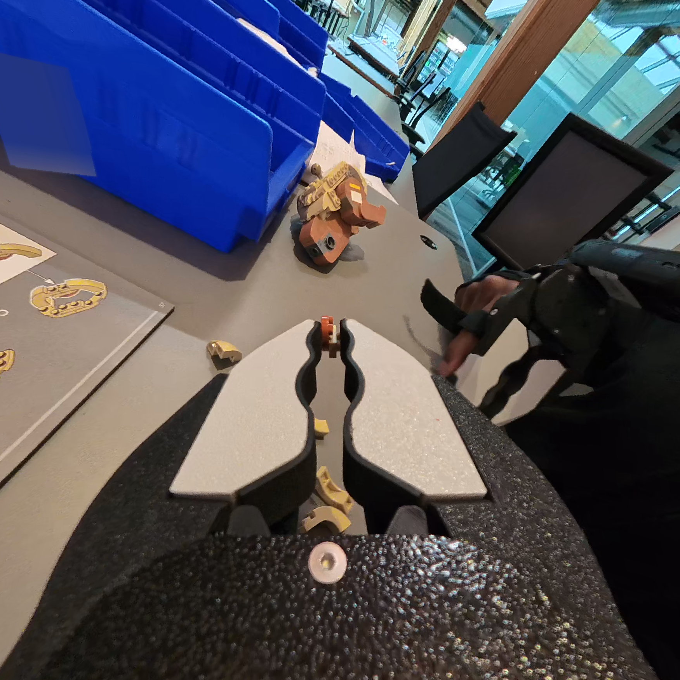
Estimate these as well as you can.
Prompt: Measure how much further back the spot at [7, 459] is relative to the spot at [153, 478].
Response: Approximately 49 millimetres.

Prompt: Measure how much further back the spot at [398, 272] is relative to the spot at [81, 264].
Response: Approximately 214 millimetres.

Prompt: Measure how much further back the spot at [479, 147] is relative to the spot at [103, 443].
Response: Approximately 720 millimetres.

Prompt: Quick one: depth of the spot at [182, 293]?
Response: Approximately 204 millimetres.

